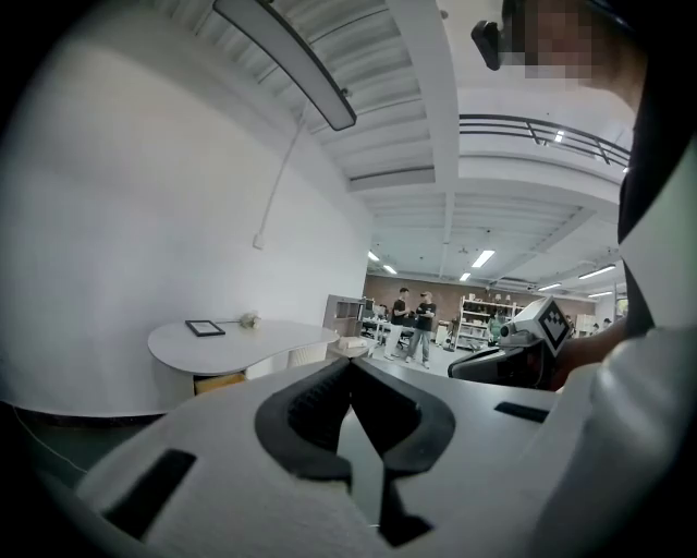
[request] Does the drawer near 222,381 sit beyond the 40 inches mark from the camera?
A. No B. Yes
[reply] A
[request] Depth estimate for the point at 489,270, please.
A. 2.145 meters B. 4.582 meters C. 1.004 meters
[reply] B
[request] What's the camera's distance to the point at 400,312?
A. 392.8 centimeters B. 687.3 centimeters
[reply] A
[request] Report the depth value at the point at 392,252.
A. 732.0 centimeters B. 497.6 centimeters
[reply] B
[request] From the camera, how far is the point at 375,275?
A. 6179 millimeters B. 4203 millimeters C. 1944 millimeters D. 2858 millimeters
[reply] A
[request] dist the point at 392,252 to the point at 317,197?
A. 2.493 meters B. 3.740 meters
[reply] B
